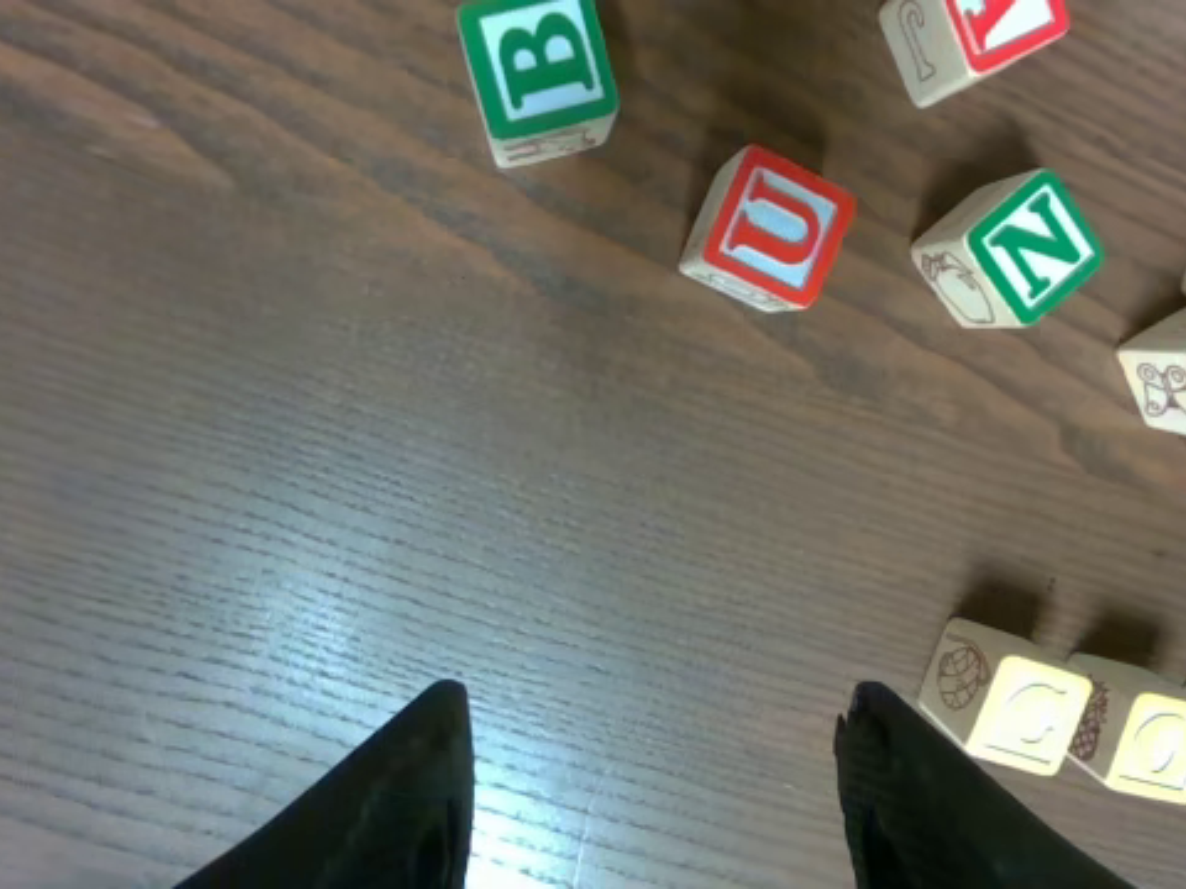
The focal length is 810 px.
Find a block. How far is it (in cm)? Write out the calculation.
Position in the image: (532, 40)
Endpoints: (476, 90), (605, 56)
Apparent size = sqrt((605 - 476)^2 + (90 - 56)^2) = 133 px
Physical size ≈ 3.0 cm
Distance from the camera = focal length * physical size / apparent size = 810 * 3.0 / 133 = 18.3 cm
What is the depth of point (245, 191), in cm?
20.0
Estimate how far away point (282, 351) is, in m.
0.21
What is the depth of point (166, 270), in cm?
20.0
